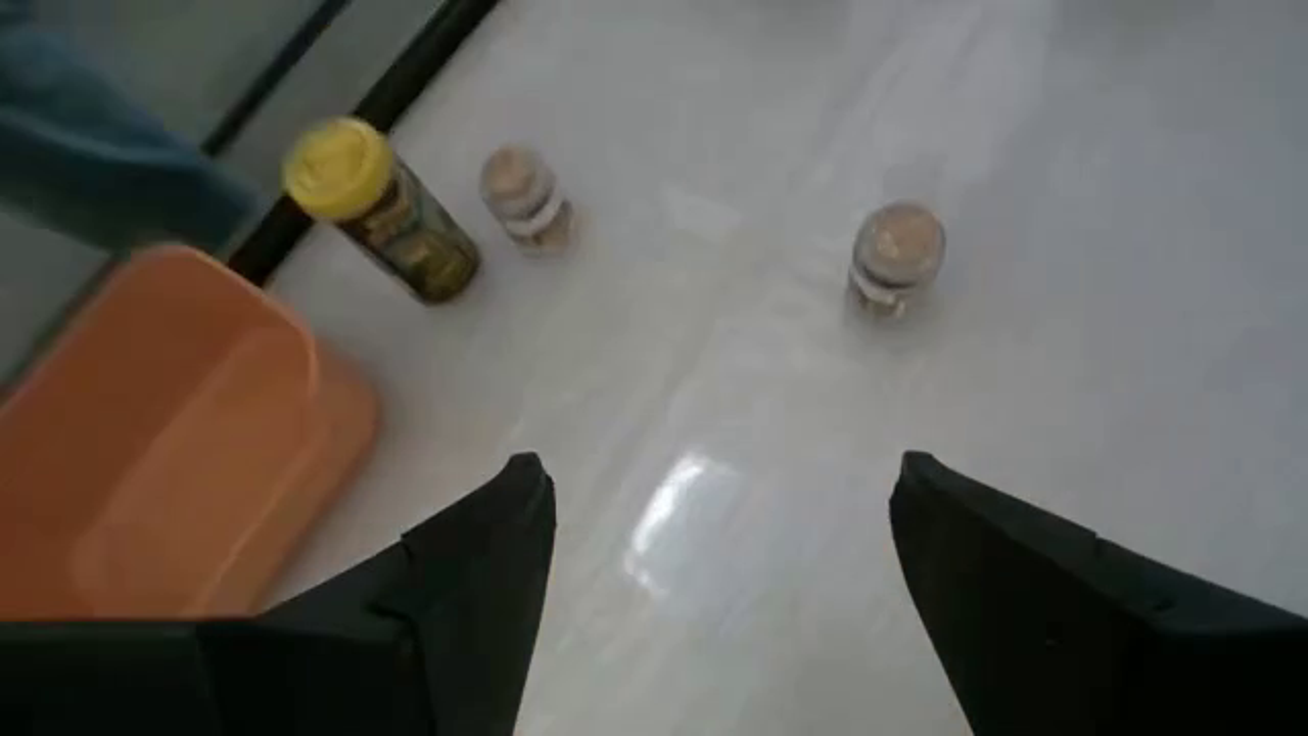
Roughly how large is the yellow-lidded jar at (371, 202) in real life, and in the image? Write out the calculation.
Actual size ≈ 11.4 cm
Edge pixels: (304, 134), (460, 291)
Apparent size = sqrt((460 - 304)^2 + (291 - 134)^2) = 221 px
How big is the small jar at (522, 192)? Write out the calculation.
Actual size ≈ 6.6 cm
Edge pixels: (494, 154), (563, 248)
Apparent size = sqrt((563 - 494)^2 + (248 - 154)^2) = 117 px
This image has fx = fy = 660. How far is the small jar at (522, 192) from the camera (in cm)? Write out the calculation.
Depth = focal length * actual size / apparent size = 660 * 6.6 / 117 = 37.2 cm
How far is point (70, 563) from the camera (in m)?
0.373
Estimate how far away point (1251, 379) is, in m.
0.310
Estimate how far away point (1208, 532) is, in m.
0.294
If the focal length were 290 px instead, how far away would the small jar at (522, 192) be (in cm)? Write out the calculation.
Depth = focal length * actual size / apparent size = 290 * 6.6 / 117 = 16.4 cm
